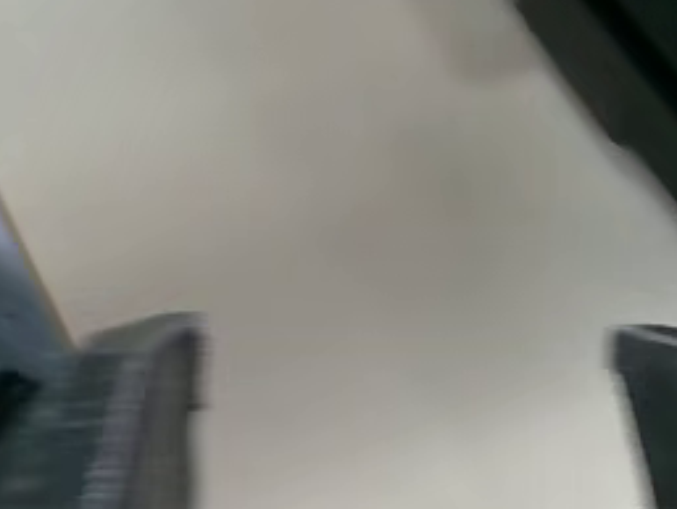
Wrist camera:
Tell me whether pixel x=32, y=77 is closer to the camera than pixel x=435, y=423. True or false?
False
Find the depth of pixel x=462, y=93. Give it in inches.
7.9 inches
does pixel x=238, y=241 exceed 4 inches in distance from the camera
True or false?
True
what's the real distance pixel x=156, y=75 to pixel x=230, y=72
Give it in inches.
0.6 inches
